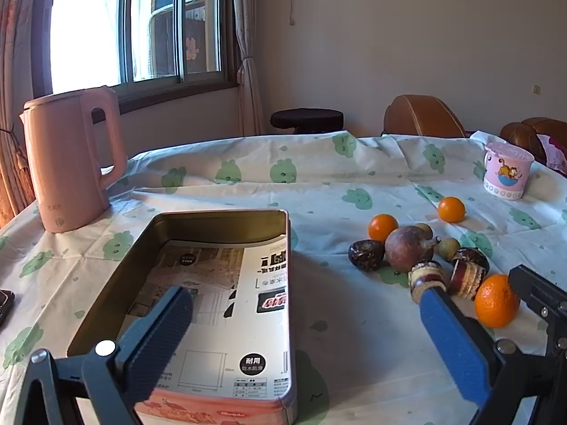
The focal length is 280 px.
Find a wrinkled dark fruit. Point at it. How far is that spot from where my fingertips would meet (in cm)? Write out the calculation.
Where the fingertips would meet: pixel (304, 282), depth ~ 13.1 cm
Wrinkled dark fruit: pixel (366, 252), depth ~ 25.4 cm
Ahead = object depth - fingertip depth = 25.4 - 13.1 = 12.3 cm
Right of the fingertips ~ 5.8 cm
Down from the fingertips ~ 0.5 cm
Distance = sqrt(ahead**2 + right**2 + down**2) = sqrt(12.3**2 + 5.8**2 + 0.5**2) = 13.6 cm
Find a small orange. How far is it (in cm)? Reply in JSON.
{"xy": [497, 303], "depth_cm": 16.8}
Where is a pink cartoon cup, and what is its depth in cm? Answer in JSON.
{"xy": [507, 163], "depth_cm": 37.7}
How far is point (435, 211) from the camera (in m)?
0.37
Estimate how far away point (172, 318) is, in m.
0.09
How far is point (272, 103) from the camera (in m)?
2.53
